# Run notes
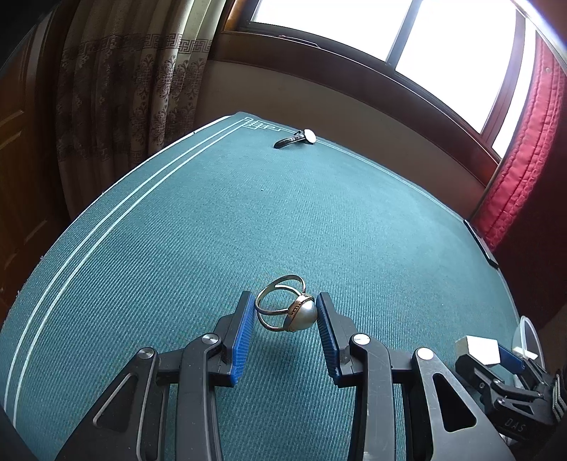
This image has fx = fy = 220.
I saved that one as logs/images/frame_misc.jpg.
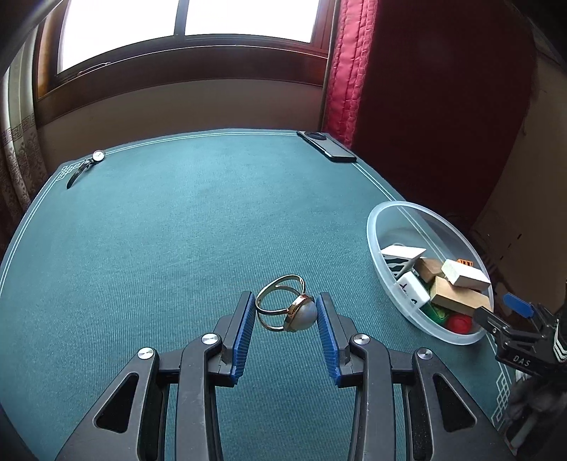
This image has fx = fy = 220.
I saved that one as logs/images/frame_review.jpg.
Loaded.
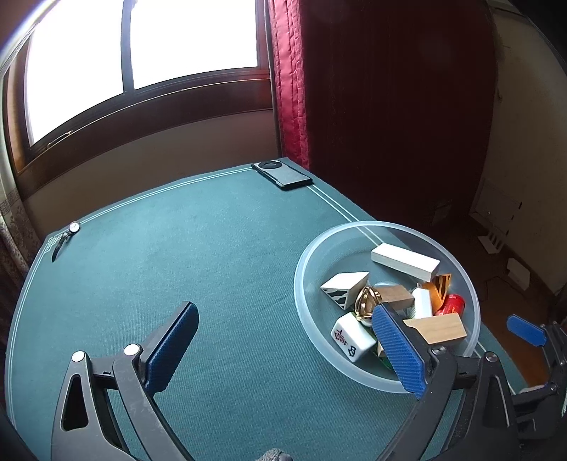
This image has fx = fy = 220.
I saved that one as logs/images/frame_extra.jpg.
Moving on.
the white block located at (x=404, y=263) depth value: 231 millimetres
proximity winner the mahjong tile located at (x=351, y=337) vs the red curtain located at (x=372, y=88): The mahjong tile
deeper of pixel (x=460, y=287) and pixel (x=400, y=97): Pixel (x=400, y=97)
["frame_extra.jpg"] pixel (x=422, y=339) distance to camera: 71 millimetres
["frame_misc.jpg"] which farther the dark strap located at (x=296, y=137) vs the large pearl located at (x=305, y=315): The dark strap
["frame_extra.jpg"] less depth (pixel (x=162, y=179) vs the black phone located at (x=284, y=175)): The black phone located at (x=284, y=175)
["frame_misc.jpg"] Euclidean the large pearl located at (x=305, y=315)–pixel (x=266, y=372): 43 millimetres
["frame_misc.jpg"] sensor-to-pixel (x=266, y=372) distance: 109 millimetres
